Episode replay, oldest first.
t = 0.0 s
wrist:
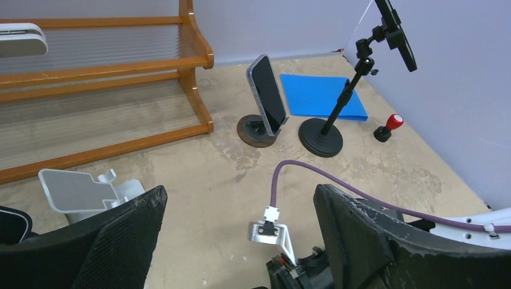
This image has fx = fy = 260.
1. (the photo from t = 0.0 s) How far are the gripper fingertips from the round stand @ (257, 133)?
42.9 centimeters from the fingertips.
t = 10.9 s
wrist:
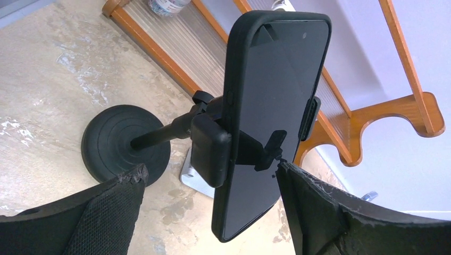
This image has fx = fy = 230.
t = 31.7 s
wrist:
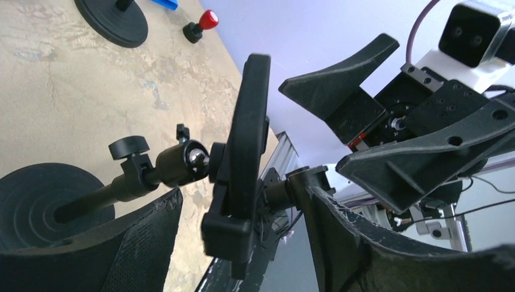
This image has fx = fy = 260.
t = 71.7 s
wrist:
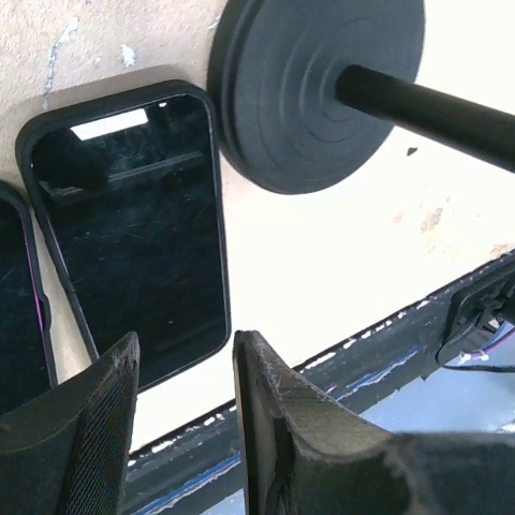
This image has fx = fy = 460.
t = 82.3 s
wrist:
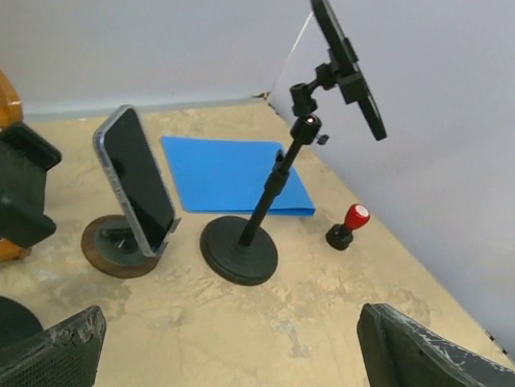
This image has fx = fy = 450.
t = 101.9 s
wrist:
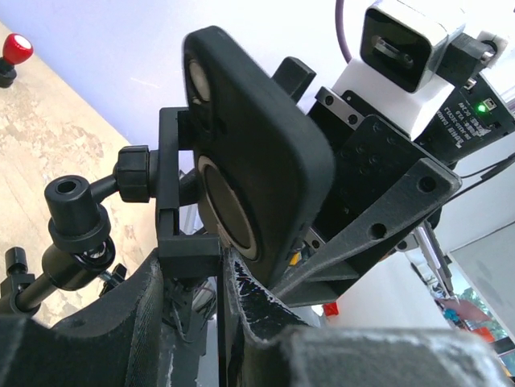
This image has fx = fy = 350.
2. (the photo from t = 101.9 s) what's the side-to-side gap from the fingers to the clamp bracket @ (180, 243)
Estimate: 0.6 centimeters to the left.
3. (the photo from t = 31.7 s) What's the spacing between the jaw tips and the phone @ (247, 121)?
6.1 centimeters in a straight line.
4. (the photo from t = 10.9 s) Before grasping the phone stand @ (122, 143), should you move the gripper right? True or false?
False
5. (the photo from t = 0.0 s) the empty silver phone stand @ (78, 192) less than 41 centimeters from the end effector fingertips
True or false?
True
